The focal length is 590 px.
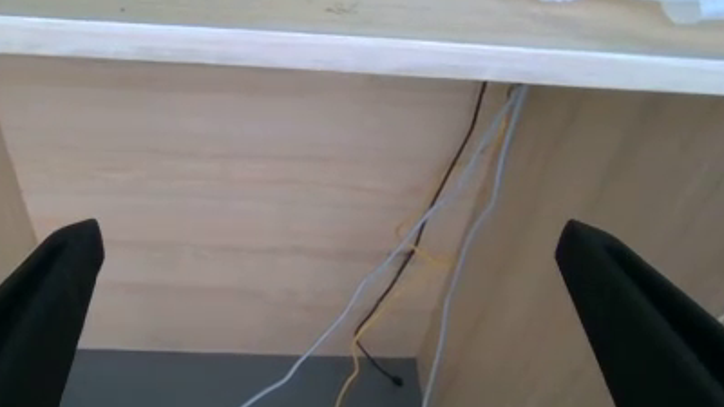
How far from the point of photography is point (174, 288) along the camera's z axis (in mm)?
1073

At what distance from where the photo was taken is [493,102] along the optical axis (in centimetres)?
86.1

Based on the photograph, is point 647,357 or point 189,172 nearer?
point 647,357

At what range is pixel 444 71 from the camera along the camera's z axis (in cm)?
29.4

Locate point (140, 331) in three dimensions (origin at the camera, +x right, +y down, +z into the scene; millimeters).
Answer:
(-453, 264, 1150)

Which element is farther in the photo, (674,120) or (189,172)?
(189,172)

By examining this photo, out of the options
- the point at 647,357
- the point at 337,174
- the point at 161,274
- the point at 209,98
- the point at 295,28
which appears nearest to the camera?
the point at 647,357

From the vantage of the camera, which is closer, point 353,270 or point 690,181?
point 690,181

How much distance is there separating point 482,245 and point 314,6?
705 millimetres

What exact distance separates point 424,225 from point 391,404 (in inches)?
15.74

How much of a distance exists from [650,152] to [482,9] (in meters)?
0.349

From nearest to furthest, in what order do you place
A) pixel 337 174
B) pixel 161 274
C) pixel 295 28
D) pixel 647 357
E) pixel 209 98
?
pixel 647 357
pixel 295 28
pixel 209 98
pixel 337 174
pixel 161 274

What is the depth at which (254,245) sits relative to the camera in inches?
40.17

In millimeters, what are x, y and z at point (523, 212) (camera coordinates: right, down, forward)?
(213, 16, 825)

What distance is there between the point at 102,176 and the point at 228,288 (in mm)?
320

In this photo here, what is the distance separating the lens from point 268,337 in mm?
1193

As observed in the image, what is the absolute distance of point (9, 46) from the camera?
0.852 feet

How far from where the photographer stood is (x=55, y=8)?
0.859 ft

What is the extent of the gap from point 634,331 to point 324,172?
833 mm

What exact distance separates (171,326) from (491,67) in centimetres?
100.8

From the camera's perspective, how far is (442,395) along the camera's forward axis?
1.079 m

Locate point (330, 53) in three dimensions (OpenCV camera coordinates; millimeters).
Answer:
(-15, -67, 279)

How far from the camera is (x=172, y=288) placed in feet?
3.519
